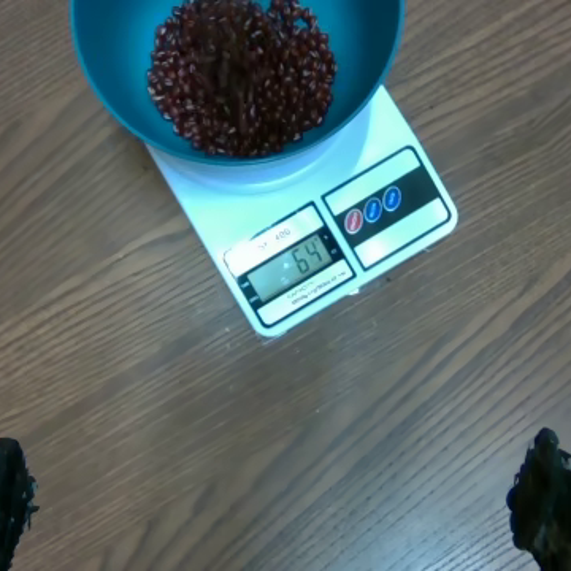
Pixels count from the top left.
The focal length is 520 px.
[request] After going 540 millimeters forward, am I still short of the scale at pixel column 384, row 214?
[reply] No.
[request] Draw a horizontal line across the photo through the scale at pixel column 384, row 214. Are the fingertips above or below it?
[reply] In the photo, the fingertips are below the scale at pixel column 384, row 214.
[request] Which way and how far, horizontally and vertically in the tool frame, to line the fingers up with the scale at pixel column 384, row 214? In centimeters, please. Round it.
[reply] Go 7 centimeters right and 3 centimeters down.
